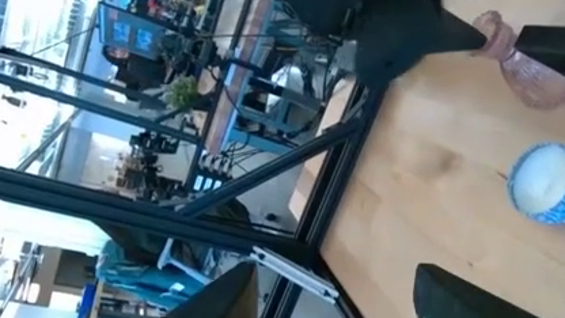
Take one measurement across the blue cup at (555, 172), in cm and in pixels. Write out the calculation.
Physical size ≈ 6.1 cm
Opposite edges: (543, 223), (563, 144)
Size in pixels = sqrt((563 - 543)^2 + (223 - 144)^2) = 81 px
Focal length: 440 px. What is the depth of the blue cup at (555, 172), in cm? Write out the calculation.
Depth = focal length * physical size / size in pixels = 440 * 6.1 / 81 = 33.1 cm
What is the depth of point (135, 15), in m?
2.741
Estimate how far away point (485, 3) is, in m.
0.498
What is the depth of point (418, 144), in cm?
54.9
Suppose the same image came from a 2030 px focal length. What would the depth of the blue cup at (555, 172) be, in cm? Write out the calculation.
Depth = focal length * physical size / size in pixels = 2030 * 6.1 / 81 = 152.9 cm
